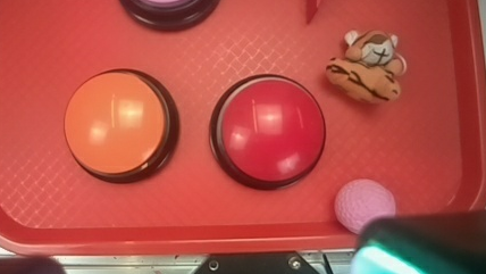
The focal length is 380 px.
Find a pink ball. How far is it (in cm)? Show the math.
Pixel: (365, 202)
Edges: (337, 217), (388, 189)
Size in pixels = sqrt((388 - 337)^2 + (217 - 189)^2) = 58 px
True size ≈ 4.3 cm
Depth = focal length * true size / size in pixels = 380 * 4.3 / 58 = 28.2 cm
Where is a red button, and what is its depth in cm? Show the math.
Pixel: (268, 130)
Edges: (211, 132), (325, 132)
Size in pixels = 325 - 211 = 114 px
True size ≈ 8.3 cm
Depth = focal length * true size / size in pixels = 380 * 8.3 / 114 = 27.7 cm
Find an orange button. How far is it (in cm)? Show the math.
Pixel: (118, 123)
Edges: (64, 126), (177, 126)
Size in pixels = 177 - 64 = 113 px
True size ≈ 8.1 cm
Depth = focal length * true size / size in pixels = 380 * 8.1 / 113 = 27.2 cm
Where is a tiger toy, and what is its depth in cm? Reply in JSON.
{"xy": [365, 66], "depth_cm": 27.2}
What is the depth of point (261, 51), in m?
0.300
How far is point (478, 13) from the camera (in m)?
0.290
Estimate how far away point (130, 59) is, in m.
0.299
